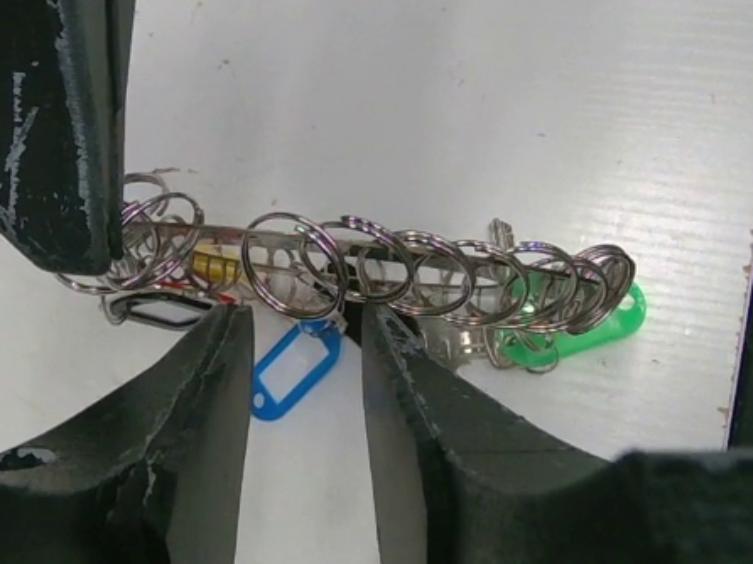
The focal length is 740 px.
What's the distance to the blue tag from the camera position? 28.6 centimeters
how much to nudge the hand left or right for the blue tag left 1.4 centimeters
